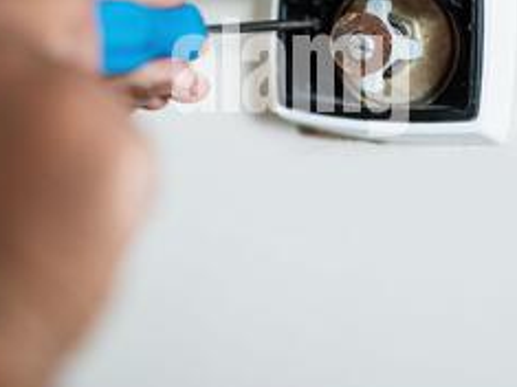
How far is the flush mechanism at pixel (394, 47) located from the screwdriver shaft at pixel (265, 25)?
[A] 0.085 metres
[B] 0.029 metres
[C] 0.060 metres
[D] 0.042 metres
C
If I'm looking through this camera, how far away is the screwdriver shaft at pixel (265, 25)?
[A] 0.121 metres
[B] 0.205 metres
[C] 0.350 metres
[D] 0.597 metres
D
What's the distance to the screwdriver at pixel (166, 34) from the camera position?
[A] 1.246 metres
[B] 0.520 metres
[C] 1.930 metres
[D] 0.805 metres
B
